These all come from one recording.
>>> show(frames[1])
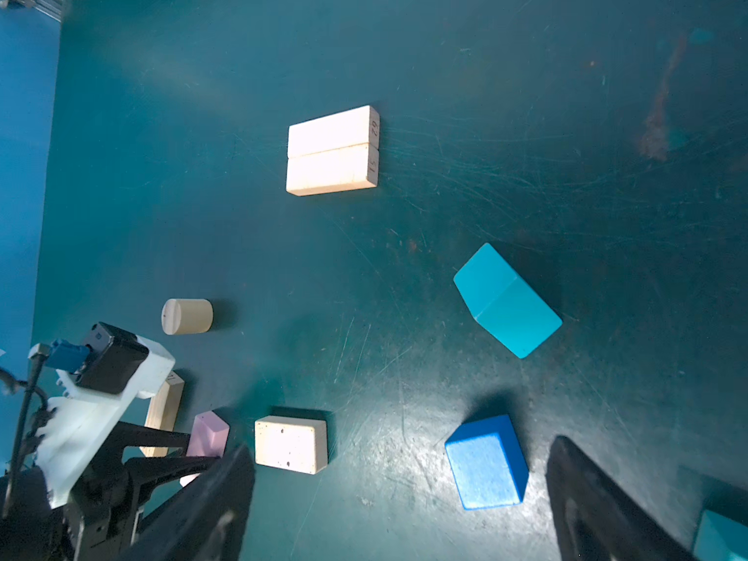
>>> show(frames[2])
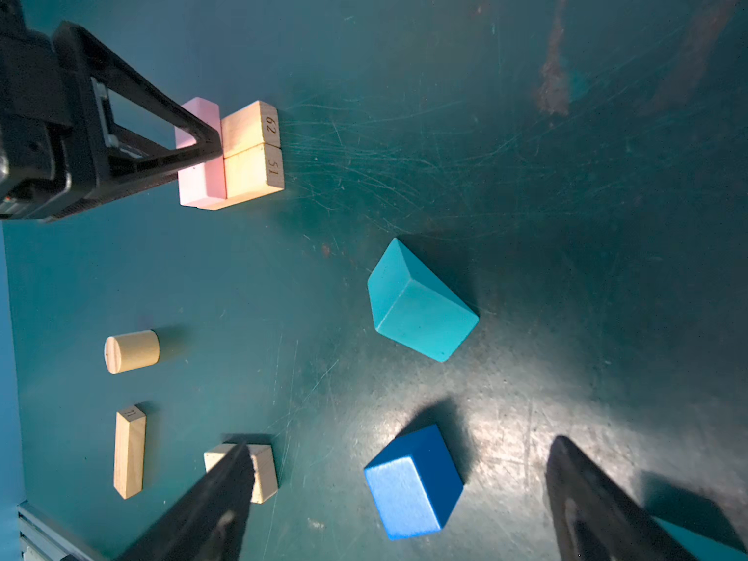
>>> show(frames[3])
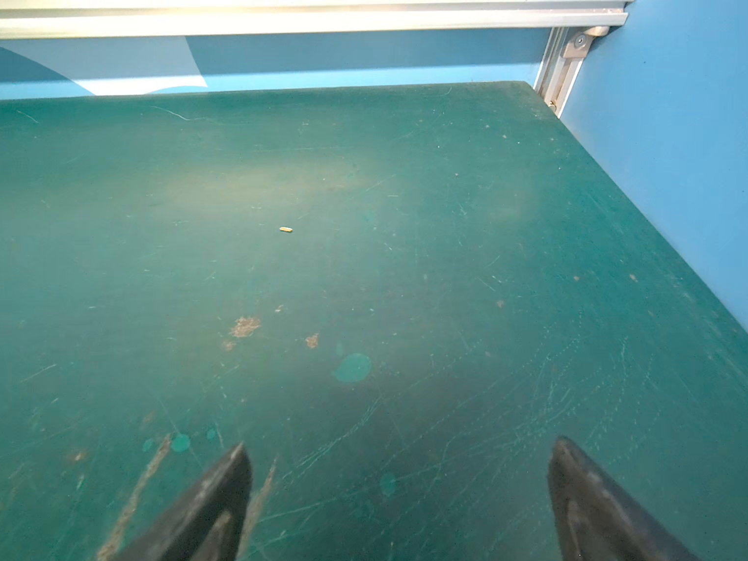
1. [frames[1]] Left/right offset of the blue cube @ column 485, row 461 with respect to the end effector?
4.7 cm right
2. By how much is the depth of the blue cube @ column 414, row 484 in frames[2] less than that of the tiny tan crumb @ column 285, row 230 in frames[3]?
9.8 cm
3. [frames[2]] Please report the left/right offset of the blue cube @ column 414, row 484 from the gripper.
1.1 cm right
